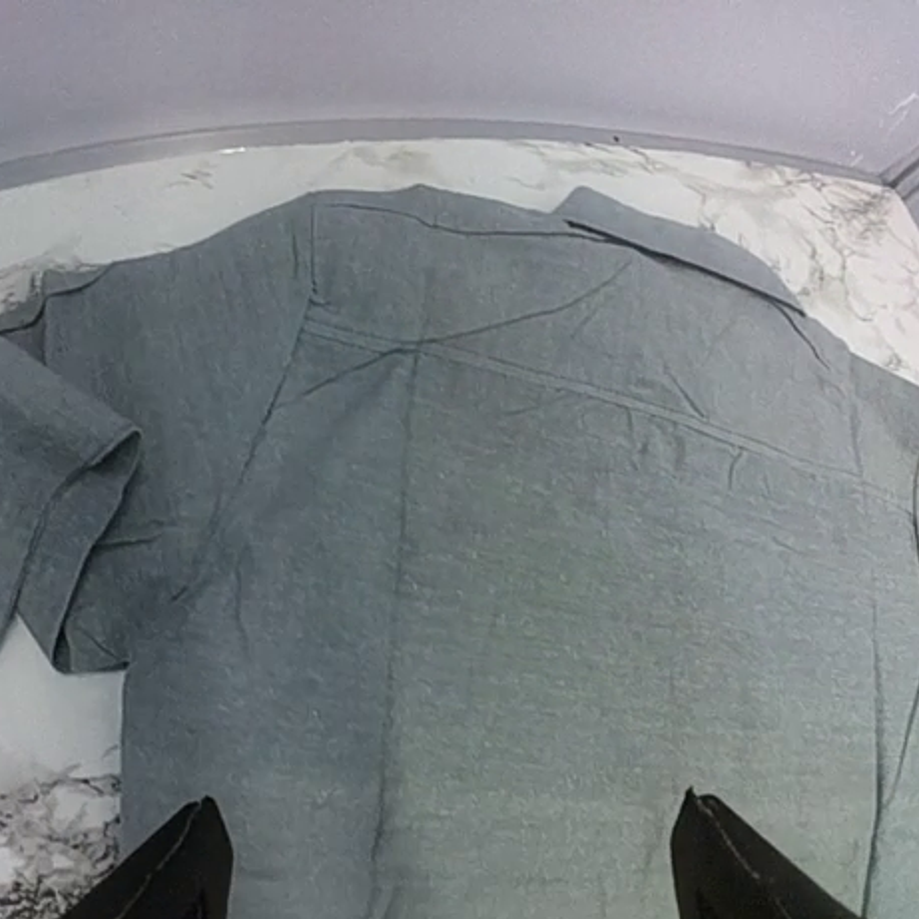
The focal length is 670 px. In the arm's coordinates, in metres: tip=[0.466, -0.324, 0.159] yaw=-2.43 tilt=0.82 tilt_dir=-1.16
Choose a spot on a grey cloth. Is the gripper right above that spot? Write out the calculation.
Grey cloth: at (519, 533)
Going straight down, the gripper lands at: (333, 775)
Error right in the picture ~ 0.074 m
Error up in the picture ~ 0.095 m
Picture right, in the arm's axes = (cos(yaw), sin(yaw)) = (cos(-2.43), sin(-2.43)) = (-0.757, -0.653)
Picture up, in the arm's axes = (-sin(yaw), cos(yaw)) = (0.653, -0.757)
Move = error right * picture right + error up * picture up = 0.074 * (-0.757, -0.653) + 0.095 * (0.653, -0.757) = (0.006, -0.120) m
New position = tip + move = (0.466, -0.324) + (0.006, -0.120) = (0.472, -0.444) m
Length of the move = sqrt(0.006**2 + (-0.120)**2) = 0.120 m
Lined up (within 0.02 m)? 0.120 >= 0.02, so no
